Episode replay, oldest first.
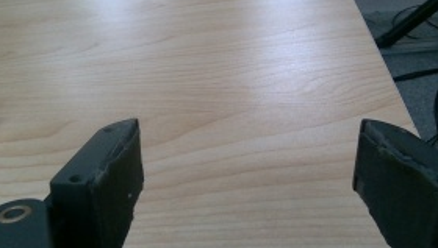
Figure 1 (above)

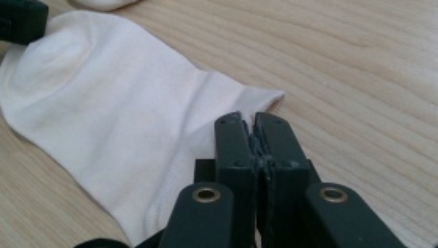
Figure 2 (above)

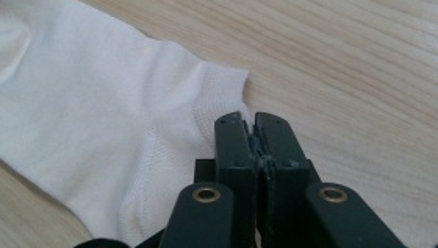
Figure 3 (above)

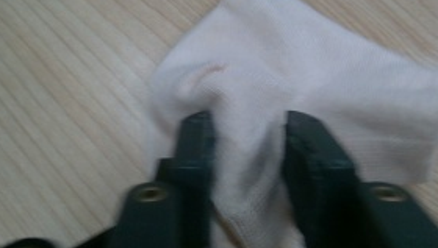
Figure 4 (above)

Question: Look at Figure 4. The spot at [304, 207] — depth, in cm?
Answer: Approximately 7.3 cm

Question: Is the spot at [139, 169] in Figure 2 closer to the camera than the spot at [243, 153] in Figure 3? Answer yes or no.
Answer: No

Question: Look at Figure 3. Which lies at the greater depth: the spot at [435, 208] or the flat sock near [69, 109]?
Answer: The flat sock near [69, 109]

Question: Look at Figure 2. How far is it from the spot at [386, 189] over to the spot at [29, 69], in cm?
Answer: Approximately 19.1 cm

